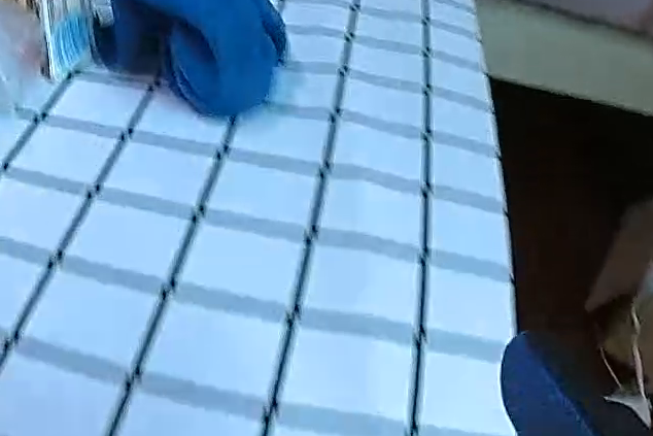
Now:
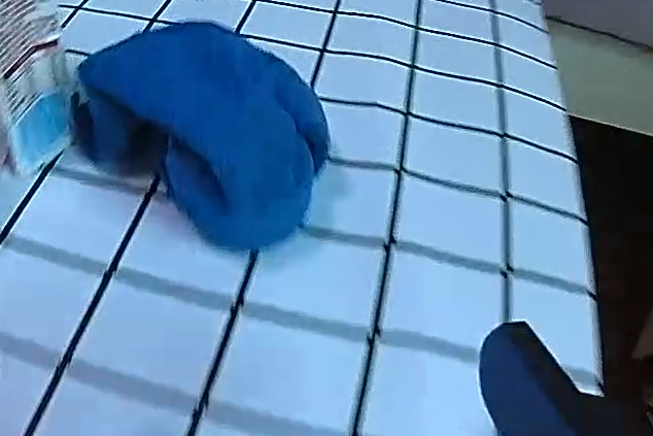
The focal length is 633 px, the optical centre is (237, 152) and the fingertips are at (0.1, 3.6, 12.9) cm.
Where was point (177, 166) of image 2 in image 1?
[179, 45]
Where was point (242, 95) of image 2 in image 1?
out of view
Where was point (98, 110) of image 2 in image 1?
[119, 16]
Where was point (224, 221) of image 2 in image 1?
[213, 81]
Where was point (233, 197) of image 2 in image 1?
[219, 61]
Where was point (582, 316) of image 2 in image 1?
[490, 175]
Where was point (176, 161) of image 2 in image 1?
[179, 40]
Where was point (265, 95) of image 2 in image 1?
out of view
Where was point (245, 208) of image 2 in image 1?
[227, 72]
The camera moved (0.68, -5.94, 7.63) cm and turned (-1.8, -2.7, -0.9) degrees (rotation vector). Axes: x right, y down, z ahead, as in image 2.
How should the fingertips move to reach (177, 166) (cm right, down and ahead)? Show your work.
Match in image 1: (179, 45)
Lens distortion: small
With the camera's turn undone = (179, 45) rotated by (1.8, 2.7, 0.9) degrees = (211, 24)
Disparity in y = 24 - 166 = -142 px
Pixels from centre = 24 - 152 = -128 px
Depth = (focal length * move down - pixels from centre * move ahead) / disparity = (633 * (-5.94) - (-128) * 7.63) / (-142) = (-3760.02 - (-976.64)) / (-142) = -2783.38 / (-142) = 19.6 cm
Right of the camera = (x - centre x) * depth / focal length = (177 - 237) * 19.6 / 633 = -1.9 cm
Down from the camera = (y - centre y) * depth / focal length = (166 - 152) * 19.6 / 633 = 0.4 cm
Offset = (right, down, depth) - fingertips = (-1.9, 0.4, 19.6) - (0.1, 3.6, 12.9) = (-2.0, -3.2, 6.7) cm
Between the fingers? no
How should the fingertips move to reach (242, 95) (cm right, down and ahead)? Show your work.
Match in image 1: out of view, so can't triangulate
Depth: about 18.2 cm
Right of the camera = (x - centre x) * depth / focal length = (242 - 237) * 18.2 / 633 = 0.1 cm
Down from the camera = (y - centre y) * depth / focal length = (95 - 152) * 18.2 / 633 = -1.6 cm
Offset = (right, down, depth) - fingertips = (0.1, -1.6, 18.2) - (0.1, 3.6, 12.9) = (0.0, -5.2, 5.3) cm
Between the fingers? no
